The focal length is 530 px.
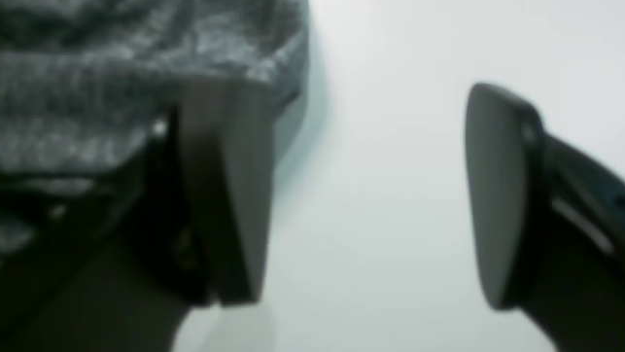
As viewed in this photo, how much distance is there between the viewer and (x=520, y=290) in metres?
0.088

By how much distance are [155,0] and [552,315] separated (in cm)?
16.0

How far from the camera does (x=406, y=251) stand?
18.3 cm

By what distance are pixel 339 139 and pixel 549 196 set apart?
0.119 metres

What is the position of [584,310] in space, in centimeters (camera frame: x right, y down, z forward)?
(3.9, 1.9, 7.3)

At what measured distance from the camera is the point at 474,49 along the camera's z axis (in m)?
0.202

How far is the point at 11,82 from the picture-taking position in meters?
0.175

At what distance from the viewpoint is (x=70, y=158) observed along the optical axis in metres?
0.179

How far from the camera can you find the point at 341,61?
7.93 inches

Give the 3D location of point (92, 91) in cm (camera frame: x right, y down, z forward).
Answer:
(-7.0, -2.7, 17.9)

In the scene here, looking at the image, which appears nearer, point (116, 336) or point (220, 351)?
point (116, 336)

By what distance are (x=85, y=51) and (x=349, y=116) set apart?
9.2 centimetres

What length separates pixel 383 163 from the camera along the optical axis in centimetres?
19.1

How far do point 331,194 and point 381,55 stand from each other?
5.8 cm

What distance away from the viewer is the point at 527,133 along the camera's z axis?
80 millimetres

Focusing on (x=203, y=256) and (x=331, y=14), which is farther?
(x=331, y=14)

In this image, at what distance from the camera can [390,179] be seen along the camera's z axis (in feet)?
0.621

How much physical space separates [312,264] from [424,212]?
0.043 m

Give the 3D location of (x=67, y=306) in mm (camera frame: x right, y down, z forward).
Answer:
(-29, 16, 68)

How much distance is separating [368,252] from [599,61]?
119 mm

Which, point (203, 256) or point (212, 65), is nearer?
point (203, 256)
